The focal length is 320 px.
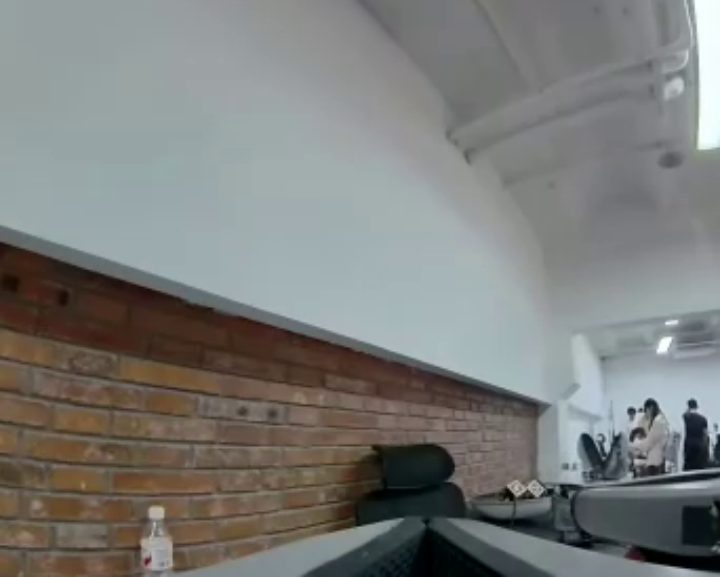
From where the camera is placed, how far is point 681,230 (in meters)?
2.123

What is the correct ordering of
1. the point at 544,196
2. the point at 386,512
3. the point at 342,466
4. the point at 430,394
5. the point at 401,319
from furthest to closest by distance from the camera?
1. the point at 544,196
2. the point at 430,394
3. the point at 401,319
4. the point at 342,466
5. the point at 386,512

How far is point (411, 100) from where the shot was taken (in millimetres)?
1573

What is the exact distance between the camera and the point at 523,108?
1570 mm

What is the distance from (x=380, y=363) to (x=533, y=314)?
177.8 centimetres

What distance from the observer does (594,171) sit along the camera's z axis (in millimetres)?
2219

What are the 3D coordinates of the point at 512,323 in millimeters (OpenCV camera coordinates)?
(982, 198, 1898)

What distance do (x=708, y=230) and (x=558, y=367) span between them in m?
2.002

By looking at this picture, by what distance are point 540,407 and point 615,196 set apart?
6.957 ft

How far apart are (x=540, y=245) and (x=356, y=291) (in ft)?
9.437

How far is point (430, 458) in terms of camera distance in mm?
963

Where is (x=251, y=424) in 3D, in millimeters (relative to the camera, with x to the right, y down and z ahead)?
(-288, 333, 760)

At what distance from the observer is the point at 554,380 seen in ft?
8.068

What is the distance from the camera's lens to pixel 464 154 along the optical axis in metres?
1.924

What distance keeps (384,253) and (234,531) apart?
0.931 meters

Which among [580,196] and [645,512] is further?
[580,196]

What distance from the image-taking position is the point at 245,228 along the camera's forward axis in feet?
2.476

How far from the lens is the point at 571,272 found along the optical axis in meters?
2.774

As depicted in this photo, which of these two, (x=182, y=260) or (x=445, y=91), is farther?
(x=445, y=91)

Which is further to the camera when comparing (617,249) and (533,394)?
(617,249)

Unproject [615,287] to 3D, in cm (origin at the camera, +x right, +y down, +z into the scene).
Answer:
(234.1, -12.3, 240.3)

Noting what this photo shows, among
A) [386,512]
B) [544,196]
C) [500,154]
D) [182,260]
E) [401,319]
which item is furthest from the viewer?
[544,196]

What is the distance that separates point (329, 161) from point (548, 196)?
2392 mm
